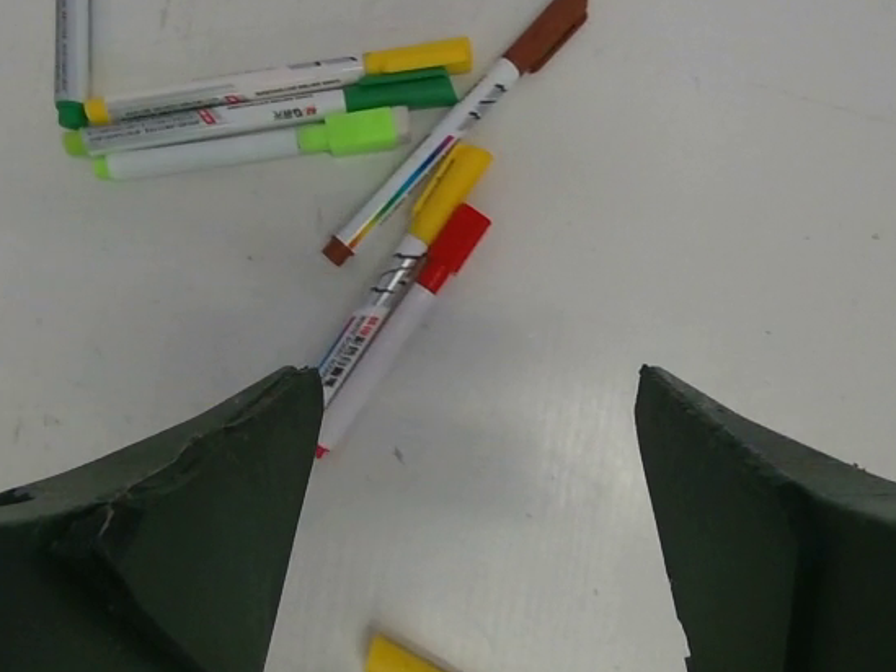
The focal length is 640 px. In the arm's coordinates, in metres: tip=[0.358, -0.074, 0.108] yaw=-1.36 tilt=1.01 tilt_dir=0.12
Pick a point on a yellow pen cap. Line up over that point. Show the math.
Yellow pen cap: at (392, 666)
Where the gripper would land: (444, 384)
Offset right in the picture: about -0.018 m
Offset up in the picture: about -0.096 m
Picture right, in the arm's axes = (cos(yaw), sin(yaw)) = (cos(-1.36), sin(-1.36)) = (0.209, -0.978)
Picture up, in the arm's axes = (-sin(yaw), cos(yaw)) = (0.978, 0.209)
Move = offset right * picture right + offset up * picture up = -0.018 * (0.209, -0.978) + (-0.096) * (0.978, 0.209) = (-0.098, -0.002) m
New position = tip + move = (0.358, -0.074) + (-0.098, -0.002) = (0.260, -0.076) m
Length of the move = sqrt((-0.098)^2 + (-0.002)^2) = 0.098 m
Lined up to begin with (within 0.02 m)? 0.098 >= 0.02, so no
